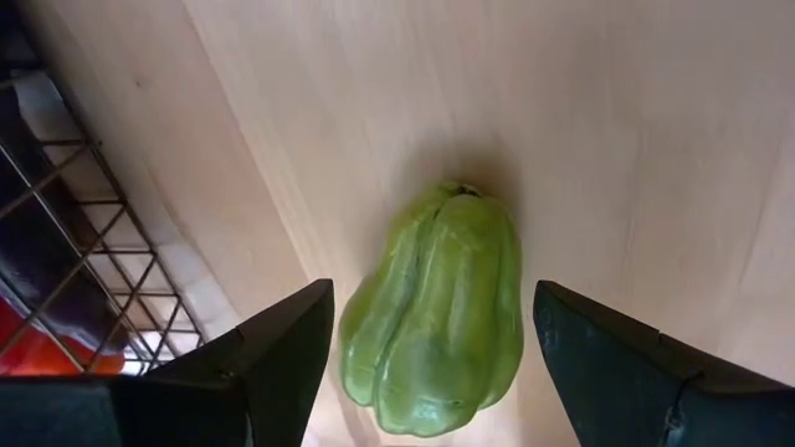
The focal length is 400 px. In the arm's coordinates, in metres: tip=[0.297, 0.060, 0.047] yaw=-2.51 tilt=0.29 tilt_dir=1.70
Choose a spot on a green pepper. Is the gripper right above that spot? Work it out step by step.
Green pepper: at (435, 311)
Where the gripper would land: (443, 249)
Error right in the image ≈ -0.001 m
Error up in the image ≈ -0.018 m
Image right, in the arm's axes = (cos(yaw), sin(yaw)) = (cos(-2.51), sin(-2.51)) = (-0.807, -0.590)
Image up, in the arm's axes = (-sin(yaw), cos(yaw)) = (0.590, -0.807)
Move = error right · image right + error up · image up = -0.001 · (-0.807, -0.590) + (-0.018) · (0.590, -0.807) = (-0.010, 0.015) m
Target = tip + move = (0.297, 0.060) + (-0.010, 0.015) = (0.287, 0.075) m
Length of the move = √((-0.010)² + 0.015²) = 0.018 m
Lined up (within 0.02 m)? 0.018 < 0.02, so yes
